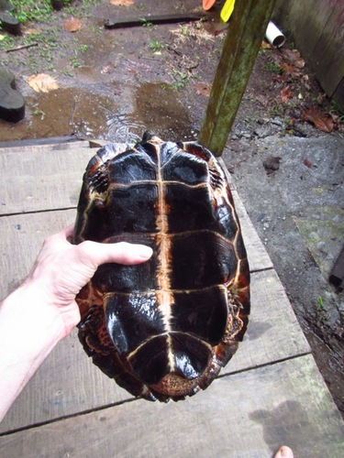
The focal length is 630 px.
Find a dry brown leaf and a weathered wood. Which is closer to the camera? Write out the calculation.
Dry brown leaf: at (42, 82), depth ~ 239.9 cm
Weathered wood: at (152, 20), depth ~ 280.2 cm
Comparison: 239.9 < 280.2
Closer: dry brown leaf
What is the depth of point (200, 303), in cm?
118.3
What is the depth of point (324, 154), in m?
2.325
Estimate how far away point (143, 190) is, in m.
1.195
